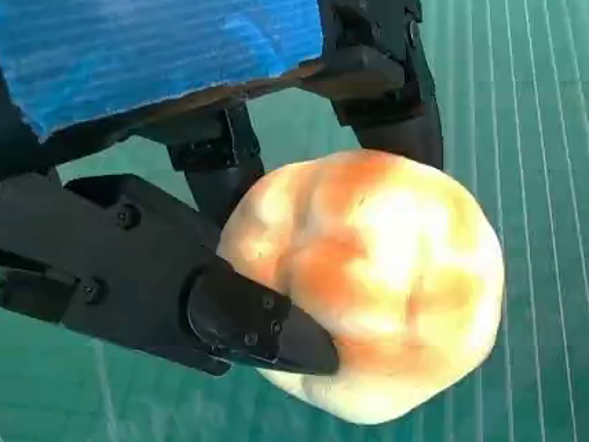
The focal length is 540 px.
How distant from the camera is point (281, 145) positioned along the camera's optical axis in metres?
0.260

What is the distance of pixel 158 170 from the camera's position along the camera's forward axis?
265 millimetres

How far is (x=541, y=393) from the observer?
177 millimetres

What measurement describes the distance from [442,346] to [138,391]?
0.129m

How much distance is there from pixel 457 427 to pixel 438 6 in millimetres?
236

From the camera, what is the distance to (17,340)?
221mm

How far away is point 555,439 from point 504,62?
0.614ft

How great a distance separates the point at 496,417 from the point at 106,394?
0.454 ft

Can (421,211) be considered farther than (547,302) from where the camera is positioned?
No

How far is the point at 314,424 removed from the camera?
18.5 centimetres

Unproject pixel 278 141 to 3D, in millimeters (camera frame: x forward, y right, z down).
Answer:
(262, -7, -39)

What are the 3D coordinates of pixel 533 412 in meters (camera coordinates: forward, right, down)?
(0.175, 0.080, 0.064)

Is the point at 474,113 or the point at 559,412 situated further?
the point at 474,113

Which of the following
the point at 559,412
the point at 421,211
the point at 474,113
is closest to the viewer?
the point at 421,211

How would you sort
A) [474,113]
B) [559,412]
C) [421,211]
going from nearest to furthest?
[421,211] < [559,412] < [474,113]

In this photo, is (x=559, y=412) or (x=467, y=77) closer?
(x=559, y=412)

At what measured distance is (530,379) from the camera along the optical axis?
18.1cm

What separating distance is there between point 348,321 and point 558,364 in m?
0.111

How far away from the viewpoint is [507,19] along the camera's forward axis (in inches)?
11.49

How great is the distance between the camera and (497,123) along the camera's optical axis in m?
0.249

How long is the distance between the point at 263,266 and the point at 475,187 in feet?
0.462

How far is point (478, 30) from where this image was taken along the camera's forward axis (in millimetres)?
290

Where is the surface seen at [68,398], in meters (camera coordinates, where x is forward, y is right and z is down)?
(0.204, -0.083, 0.065)
